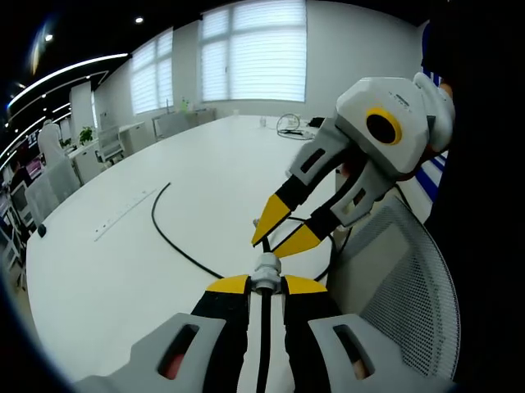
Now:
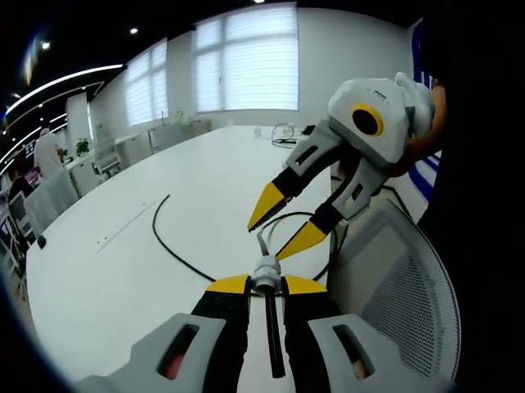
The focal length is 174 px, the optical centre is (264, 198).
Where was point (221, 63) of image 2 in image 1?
[228, 53]
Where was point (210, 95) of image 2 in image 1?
[215, 84]
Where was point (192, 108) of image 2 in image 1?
[197, 97]
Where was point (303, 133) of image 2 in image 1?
[309, 124]
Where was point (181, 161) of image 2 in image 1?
[184, 150]
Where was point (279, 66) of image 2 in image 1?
[286, 57]
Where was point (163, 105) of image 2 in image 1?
[168, 93]
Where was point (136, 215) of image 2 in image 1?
[136, 204]
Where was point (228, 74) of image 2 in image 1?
[234, 63]
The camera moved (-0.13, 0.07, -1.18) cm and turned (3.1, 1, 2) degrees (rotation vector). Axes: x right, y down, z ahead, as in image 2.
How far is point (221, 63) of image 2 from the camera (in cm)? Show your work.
Match in image 1: (228, 53)
Lens distortion: too large to triangulate
Depth ~ 213.9 cm
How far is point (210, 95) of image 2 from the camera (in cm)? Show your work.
Match in image 1: (215, 84)
Lens distortion: too large to triangulate
Depth ~ 249.3 cm
